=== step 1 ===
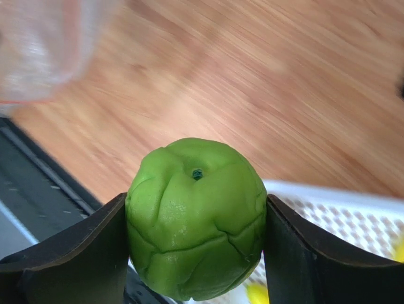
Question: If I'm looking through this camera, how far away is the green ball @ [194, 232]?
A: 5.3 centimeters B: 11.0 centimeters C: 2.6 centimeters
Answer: B

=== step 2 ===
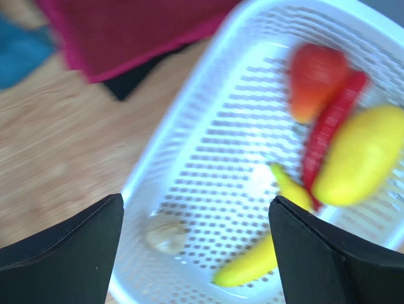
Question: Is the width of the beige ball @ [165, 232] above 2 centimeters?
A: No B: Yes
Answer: B

